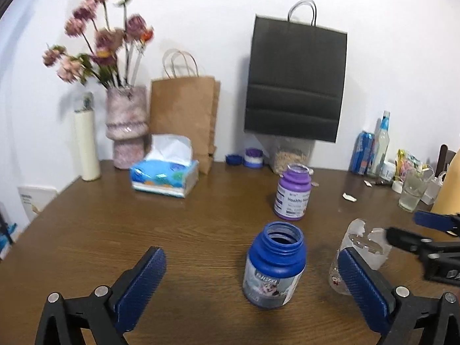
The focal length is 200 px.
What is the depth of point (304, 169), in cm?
37.2
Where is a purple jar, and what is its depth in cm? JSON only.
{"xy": [294, 189], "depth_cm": 35.8}
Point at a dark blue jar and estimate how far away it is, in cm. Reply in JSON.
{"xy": [275, 262], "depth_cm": 18.0}
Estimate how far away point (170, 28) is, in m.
0.425
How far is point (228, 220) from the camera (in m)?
0.367
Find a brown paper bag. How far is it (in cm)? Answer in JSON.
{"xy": [183, 105], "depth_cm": 48.7}
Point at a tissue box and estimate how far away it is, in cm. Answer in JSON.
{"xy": [154, 176], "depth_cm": 39.0}
